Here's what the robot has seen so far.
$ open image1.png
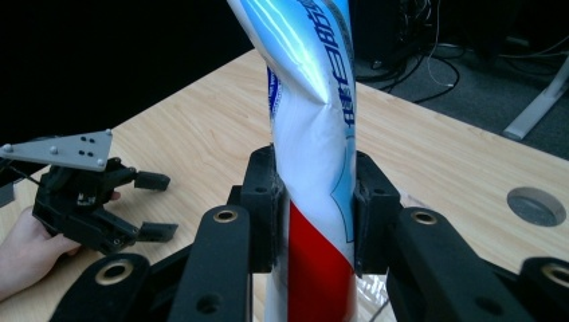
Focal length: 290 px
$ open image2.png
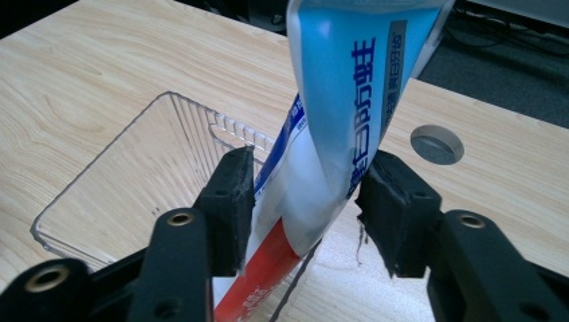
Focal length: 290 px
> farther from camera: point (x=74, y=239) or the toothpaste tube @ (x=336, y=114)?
Point (x=74, y=239)
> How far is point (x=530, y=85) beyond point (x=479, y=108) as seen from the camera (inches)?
38.1 inches
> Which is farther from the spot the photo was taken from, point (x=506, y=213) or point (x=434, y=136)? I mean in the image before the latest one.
Point (x=434, y=136)
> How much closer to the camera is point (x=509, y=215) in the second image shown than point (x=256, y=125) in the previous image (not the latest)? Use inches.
8.5 inches
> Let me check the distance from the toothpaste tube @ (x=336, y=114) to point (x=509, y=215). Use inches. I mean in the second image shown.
9.6 inches
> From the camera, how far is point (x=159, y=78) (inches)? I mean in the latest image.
13.3 inches
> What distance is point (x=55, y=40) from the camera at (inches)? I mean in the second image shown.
15.1 inches
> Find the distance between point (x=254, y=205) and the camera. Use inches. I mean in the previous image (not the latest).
3.0 inches
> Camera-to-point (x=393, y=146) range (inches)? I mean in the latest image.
11.0 inches
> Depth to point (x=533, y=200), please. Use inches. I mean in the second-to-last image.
12.5 inches
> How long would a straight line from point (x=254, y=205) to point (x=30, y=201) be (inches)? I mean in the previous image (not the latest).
19.4 inches
